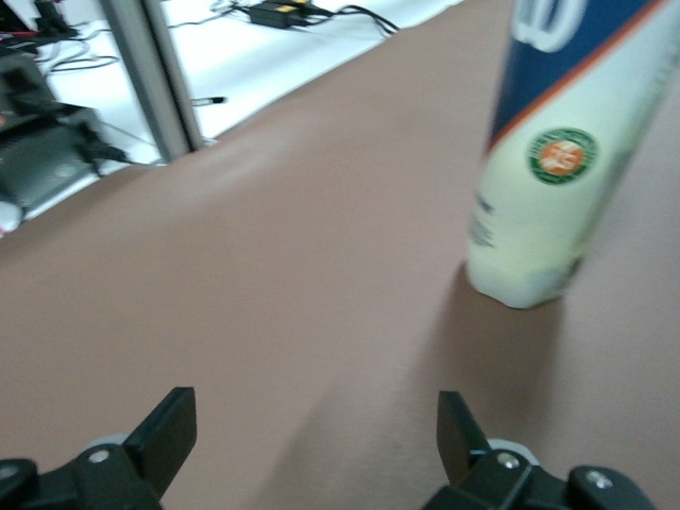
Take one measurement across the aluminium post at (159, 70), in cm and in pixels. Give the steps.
Real span ~ 4.5 cm
Edge pixels: (131, 82), (179, 63)
Apparent span = sqrt((179 - 131)**2 + (82 - 63)**2) = 52 px
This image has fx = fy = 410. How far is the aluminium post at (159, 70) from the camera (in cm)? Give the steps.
Distance = focal length * real span / apparent span = 410 * 4.5 / 52 = 35.5 cm
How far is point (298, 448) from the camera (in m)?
0.218
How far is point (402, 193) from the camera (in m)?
0.375
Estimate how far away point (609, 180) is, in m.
0.195
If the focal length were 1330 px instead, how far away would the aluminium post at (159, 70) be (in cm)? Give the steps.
Distance = focal length * real span / apparent span = 1330 * 4.5 / 52 = 115.1 cm
